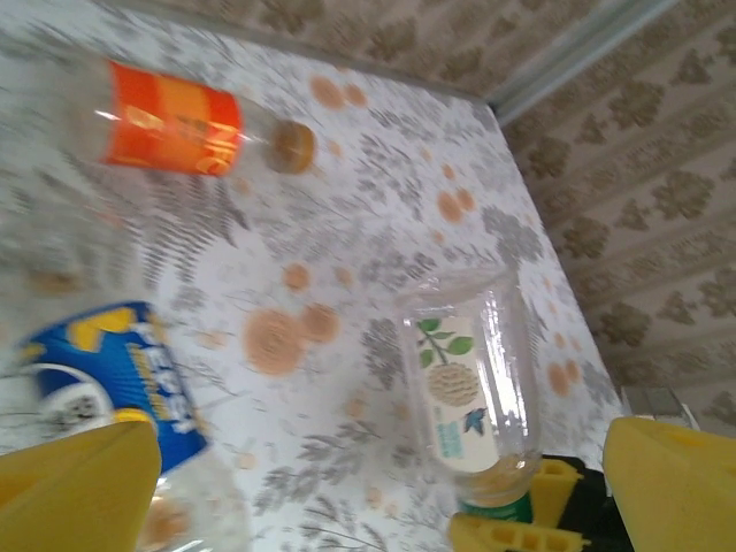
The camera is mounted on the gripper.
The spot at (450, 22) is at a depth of 52.6 centimetres.
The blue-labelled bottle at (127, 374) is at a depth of 19.6 centimetres.
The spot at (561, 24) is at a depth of 61.0 centimetres.
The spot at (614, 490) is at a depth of 9.1 centimetres.
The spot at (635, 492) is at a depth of 8.4 centimetres.
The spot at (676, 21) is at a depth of 57.1 centimetres.
